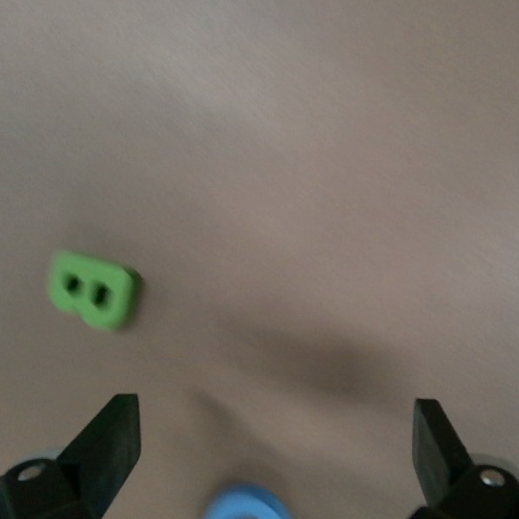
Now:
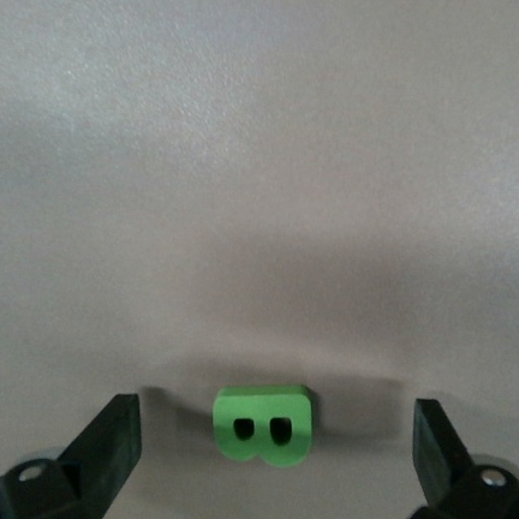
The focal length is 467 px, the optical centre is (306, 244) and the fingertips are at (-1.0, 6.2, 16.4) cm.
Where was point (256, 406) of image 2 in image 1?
[84, 267]
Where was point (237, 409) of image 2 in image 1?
[68, 264]
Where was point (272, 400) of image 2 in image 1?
[98, 267]
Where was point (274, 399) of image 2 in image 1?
[100, 267]
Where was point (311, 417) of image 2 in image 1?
[131, 295]
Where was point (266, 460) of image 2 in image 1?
[83, 318]
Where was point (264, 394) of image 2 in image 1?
[92, 258]
